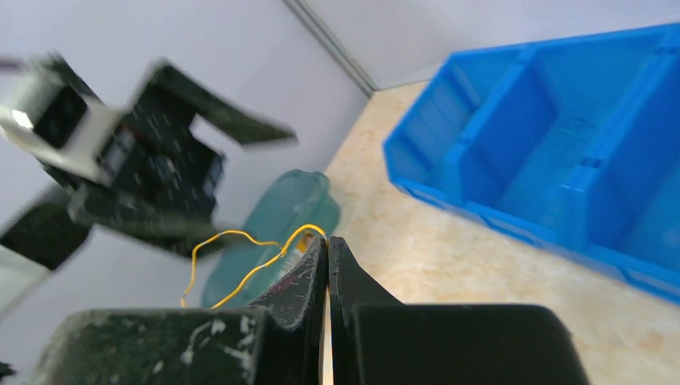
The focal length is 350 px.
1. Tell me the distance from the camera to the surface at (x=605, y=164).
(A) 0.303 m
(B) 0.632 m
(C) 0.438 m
A
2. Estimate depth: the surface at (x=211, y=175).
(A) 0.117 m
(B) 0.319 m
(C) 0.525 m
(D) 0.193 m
B
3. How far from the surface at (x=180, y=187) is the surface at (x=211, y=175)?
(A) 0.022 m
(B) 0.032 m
B
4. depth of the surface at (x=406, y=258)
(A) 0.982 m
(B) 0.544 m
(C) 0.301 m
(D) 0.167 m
B
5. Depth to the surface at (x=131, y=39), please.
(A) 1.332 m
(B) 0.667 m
B
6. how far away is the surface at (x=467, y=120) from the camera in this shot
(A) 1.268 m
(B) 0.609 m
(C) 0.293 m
B
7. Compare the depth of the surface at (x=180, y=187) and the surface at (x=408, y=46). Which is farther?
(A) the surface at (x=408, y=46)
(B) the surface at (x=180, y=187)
A
